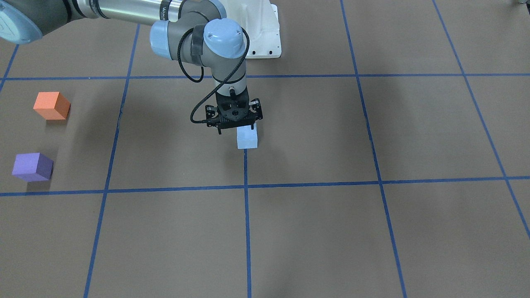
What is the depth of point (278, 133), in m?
0.910
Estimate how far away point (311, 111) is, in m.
0.959
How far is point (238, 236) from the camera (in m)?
0.778
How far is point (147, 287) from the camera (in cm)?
71.5
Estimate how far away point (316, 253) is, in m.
0.764
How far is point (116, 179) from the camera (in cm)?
82.0
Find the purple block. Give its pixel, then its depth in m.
(31, 167), 0.764 m
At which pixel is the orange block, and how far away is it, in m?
(51, 106), 0.844 m
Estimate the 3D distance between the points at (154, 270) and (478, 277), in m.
0.850
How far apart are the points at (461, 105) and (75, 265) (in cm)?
127.5
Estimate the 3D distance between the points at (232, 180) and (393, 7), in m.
0.986
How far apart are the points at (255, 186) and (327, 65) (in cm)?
52.5
